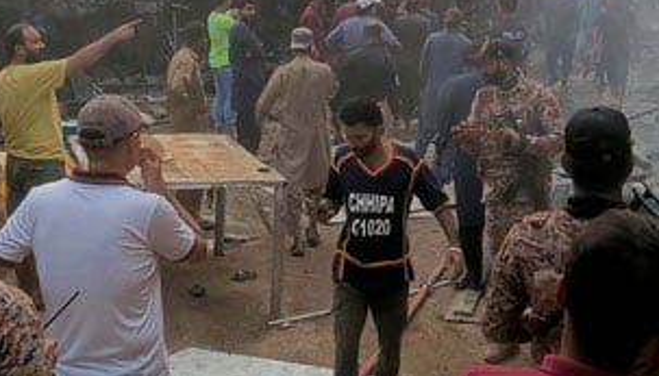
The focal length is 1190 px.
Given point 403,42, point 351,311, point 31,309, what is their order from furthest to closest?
1. point 403,42
2. point 351,311
3. point 31,309

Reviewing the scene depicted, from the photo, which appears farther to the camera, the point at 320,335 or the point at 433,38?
the point at 433,38

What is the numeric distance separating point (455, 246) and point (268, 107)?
359 cm

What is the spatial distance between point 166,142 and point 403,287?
413 centimetres

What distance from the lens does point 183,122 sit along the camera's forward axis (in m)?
10.5

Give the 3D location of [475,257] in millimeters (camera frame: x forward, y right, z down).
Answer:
(8223, 1004, 475)

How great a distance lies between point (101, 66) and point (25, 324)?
51.6 feet

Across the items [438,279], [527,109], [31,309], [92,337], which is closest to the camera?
[31,309]

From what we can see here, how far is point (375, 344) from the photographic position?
24.2 ft

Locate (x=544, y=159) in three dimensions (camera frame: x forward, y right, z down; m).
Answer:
(6.98, 1.27, -0.17)

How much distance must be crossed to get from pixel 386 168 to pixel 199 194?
4.40 meters

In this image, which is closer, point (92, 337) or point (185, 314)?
point (92, 337)

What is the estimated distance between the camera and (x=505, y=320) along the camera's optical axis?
3.58 m

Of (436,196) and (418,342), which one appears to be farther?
(418,342)

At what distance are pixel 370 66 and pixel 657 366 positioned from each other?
24.6 feet

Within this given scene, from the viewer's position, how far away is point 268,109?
9.16 metres

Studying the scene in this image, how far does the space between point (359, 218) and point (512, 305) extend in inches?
78.3

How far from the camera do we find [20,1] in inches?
680

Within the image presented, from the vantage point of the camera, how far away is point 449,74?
10644mm

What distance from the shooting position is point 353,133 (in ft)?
18.5

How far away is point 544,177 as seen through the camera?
23.1 ft

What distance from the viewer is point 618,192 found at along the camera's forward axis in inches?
138

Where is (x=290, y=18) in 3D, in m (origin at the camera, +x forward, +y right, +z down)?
(19.48, -0.64, -2.79)
